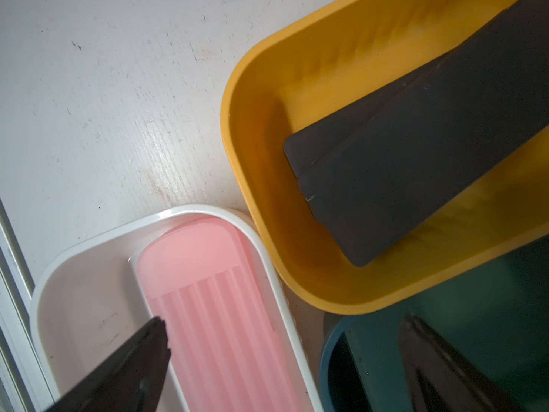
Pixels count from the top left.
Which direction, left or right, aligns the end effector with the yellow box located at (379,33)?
right

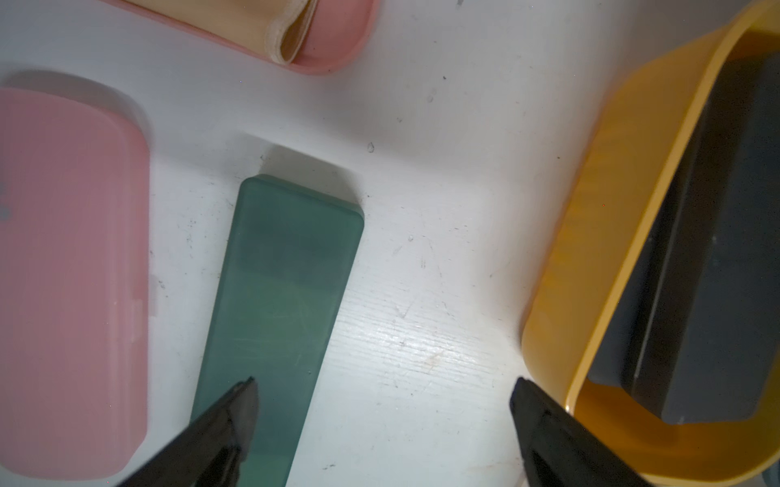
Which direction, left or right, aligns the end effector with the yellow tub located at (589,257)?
right

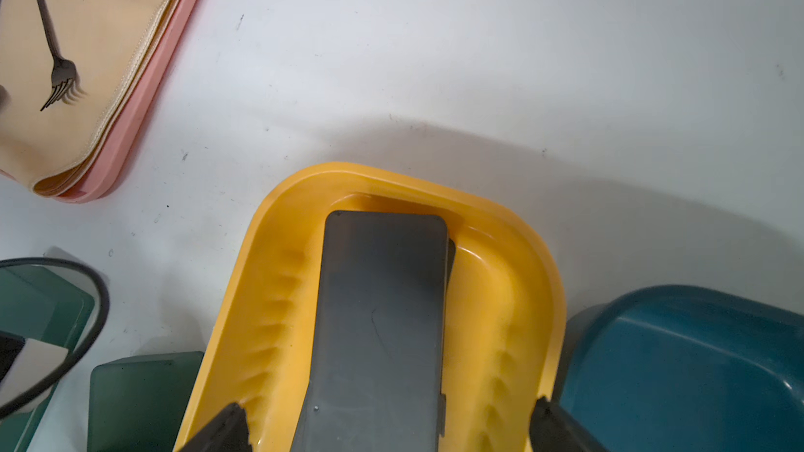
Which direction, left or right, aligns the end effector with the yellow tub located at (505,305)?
right

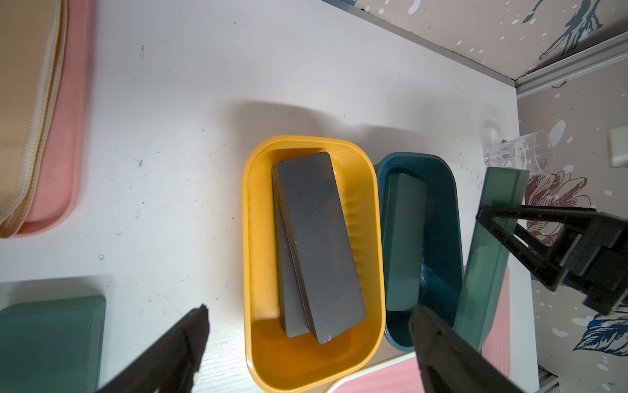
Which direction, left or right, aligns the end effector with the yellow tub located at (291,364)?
left

